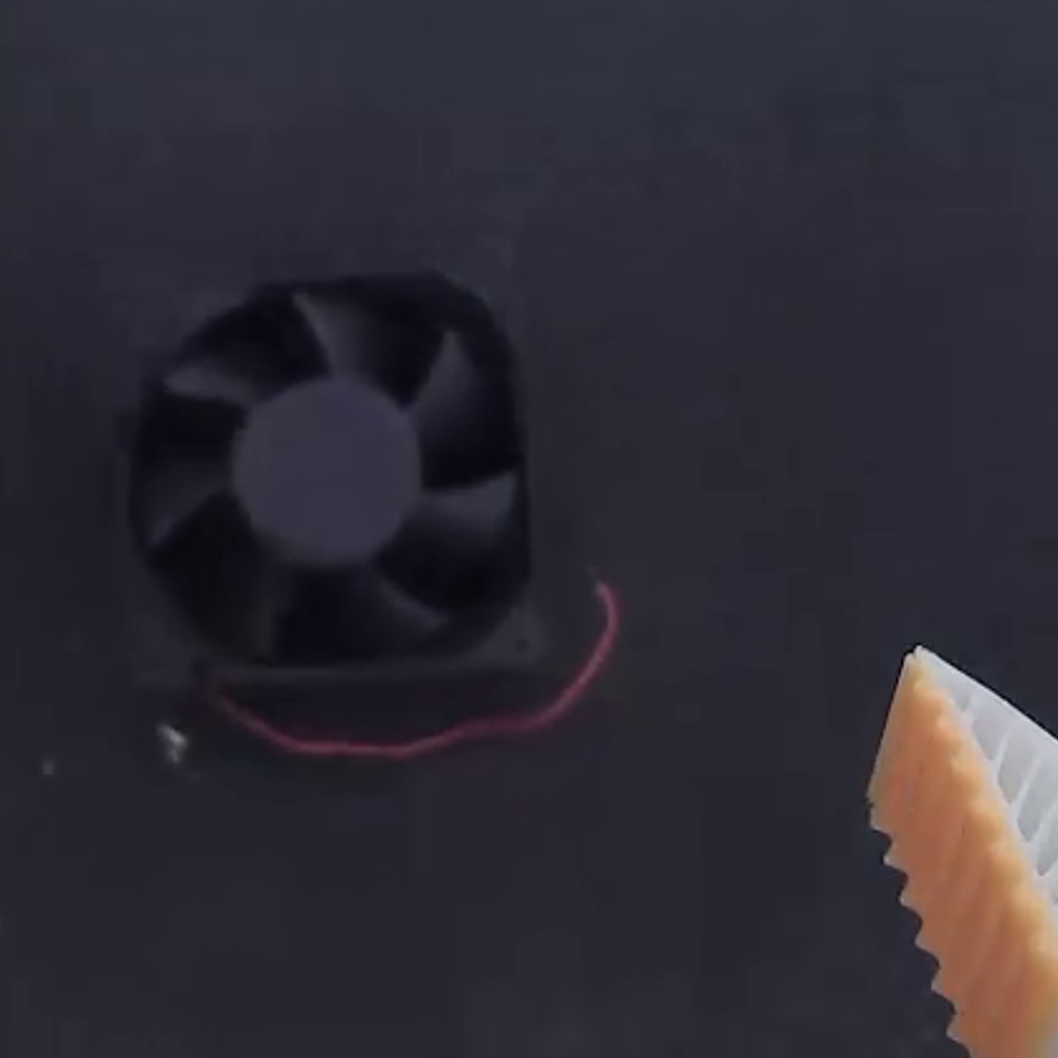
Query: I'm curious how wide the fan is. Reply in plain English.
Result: It measures about 8.8 centimeters.
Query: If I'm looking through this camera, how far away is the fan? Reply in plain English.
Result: It's roughly 31.3 centimeters from the lens.
